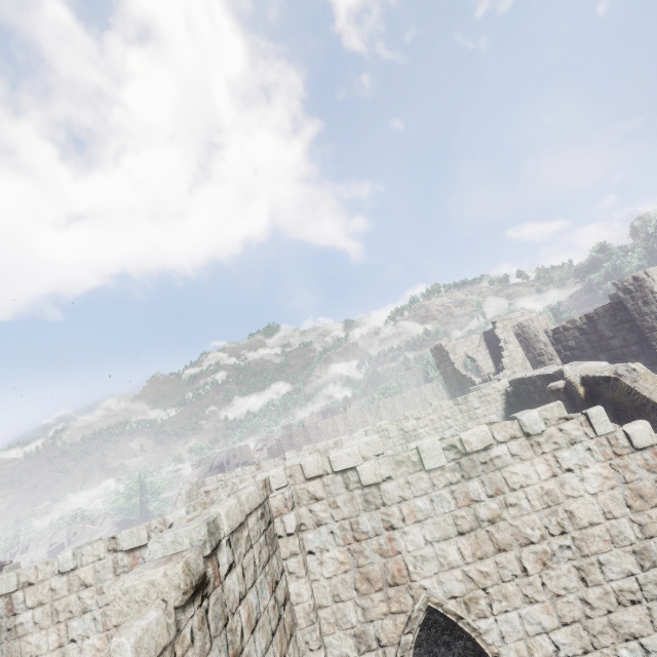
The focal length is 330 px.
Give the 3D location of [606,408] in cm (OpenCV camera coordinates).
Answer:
(824, 236, 975)

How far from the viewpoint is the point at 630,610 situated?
5406 mm

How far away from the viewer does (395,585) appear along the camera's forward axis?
231 inches

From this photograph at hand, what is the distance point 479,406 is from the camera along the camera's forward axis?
15.3 m

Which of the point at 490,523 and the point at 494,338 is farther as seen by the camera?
the point at 494,338

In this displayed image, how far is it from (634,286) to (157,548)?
17.5 meters

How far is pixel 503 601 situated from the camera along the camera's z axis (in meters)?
5.64

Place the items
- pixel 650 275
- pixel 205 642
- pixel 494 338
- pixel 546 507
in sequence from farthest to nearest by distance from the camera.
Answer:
pixel 494 338, pixel 650 275, pixel 546 507, pixel 205 642

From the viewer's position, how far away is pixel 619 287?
1355 centimetres

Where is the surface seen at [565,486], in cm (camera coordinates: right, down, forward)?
(428, 285, 594)

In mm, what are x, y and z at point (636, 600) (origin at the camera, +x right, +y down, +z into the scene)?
(5095, 4485, 5426)

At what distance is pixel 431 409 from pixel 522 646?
10.3 metres

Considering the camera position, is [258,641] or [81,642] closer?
[258,641]

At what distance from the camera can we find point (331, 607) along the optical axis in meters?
5.92

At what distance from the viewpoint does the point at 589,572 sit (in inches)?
220

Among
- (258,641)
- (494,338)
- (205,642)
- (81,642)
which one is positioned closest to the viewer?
(205,642)

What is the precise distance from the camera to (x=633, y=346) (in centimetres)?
1377

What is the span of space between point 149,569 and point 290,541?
9.99 feet

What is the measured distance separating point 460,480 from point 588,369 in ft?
23.5

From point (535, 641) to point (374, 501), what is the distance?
3306 mm

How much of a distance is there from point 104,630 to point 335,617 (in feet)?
14.9

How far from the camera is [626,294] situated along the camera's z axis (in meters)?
13.4

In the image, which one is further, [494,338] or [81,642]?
[494,338]
